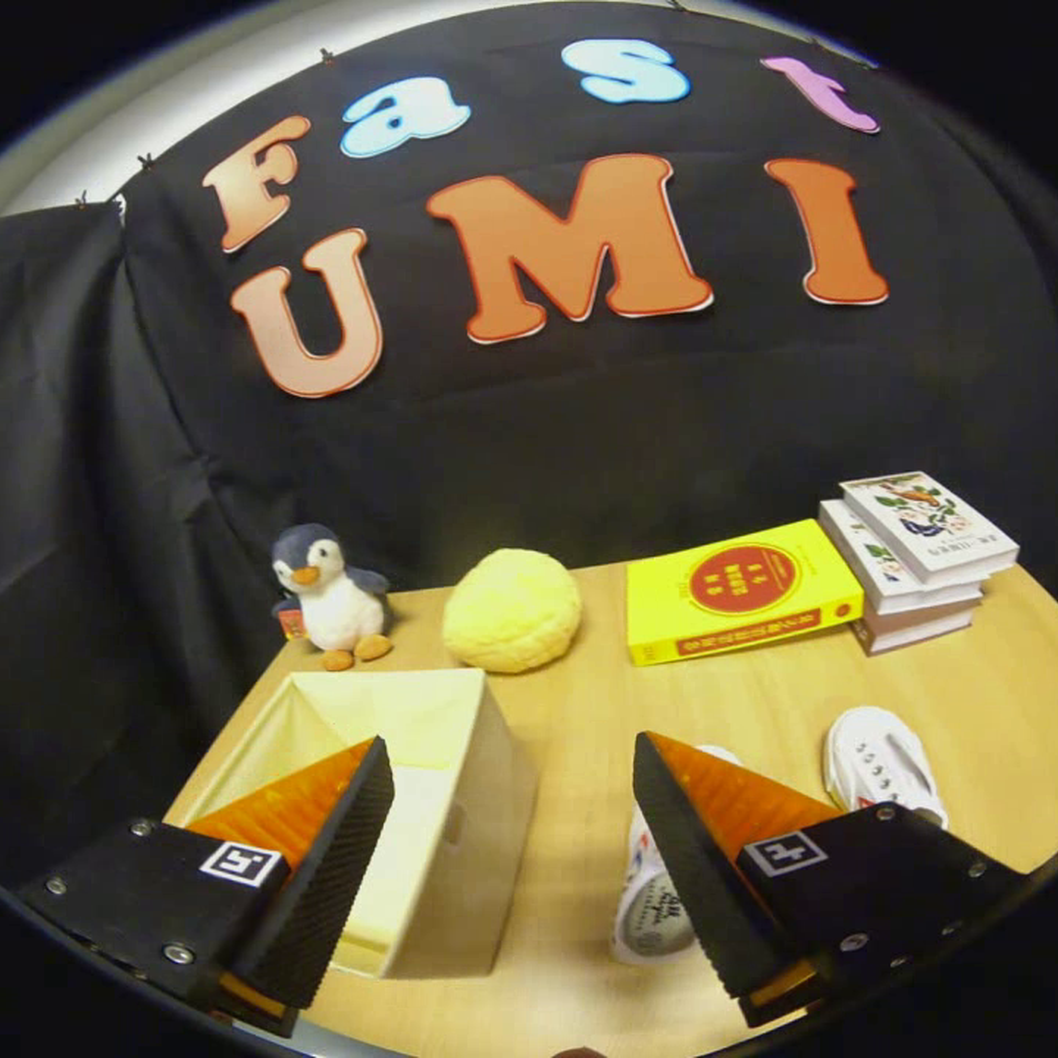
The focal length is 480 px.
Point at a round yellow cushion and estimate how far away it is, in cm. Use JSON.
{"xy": [513, 610], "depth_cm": 50.6}
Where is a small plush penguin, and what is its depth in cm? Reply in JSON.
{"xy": [329, 595], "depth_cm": 63.6}
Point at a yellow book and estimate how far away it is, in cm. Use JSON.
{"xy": [741, 588], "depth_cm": 48.6}
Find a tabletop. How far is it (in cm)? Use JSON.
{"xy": [579, 706], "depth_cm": 46.7}
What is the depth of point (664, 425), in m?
0.656
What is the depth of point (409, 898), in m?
0.167
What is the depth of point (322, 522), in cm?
93.4
